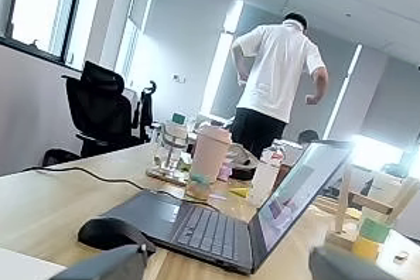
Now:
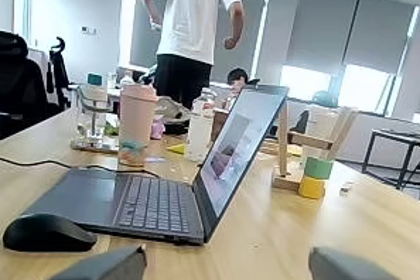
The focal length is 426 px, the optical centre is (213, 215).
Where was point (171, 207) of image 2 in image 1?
[226, 237]
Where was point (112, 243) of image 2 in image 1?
[168, 257]
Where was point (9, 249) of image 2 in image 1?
[81, 243]
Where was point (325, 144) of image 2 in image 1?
[385, 209]
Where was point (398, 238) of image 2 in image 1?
out of view
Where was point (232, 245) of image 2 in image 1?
out of view
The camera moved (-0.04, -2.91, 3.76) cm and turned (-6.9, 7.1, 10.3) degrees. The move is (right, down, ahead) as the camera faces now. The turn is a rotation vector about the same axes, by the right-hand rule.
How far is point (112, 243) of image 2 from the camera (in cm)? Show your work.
Match in image 1: (168, 257)
Lens distortion: small
Corrected for the turn = (168, 257) rotated by (6.9, -7.1, -10.3) degrees = (118, 218)
Shift in y = 218 - 243 = -25 px
Pixels from centre = 218 - 215 = 3 px
Depth = (focal length × move down - pixels from centre × move ahead) / shift = (426 × (-2.91) - 3 × 3.76) / (-25) = (-1239.66 - 11.28) / (-25) = -1250.94 / (-25) = 50.0 cm
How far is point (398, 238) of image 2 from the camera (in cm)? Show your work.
Match in image 1: out of view, so can't triangulate
Depth by eye ≈ 72.7 cm
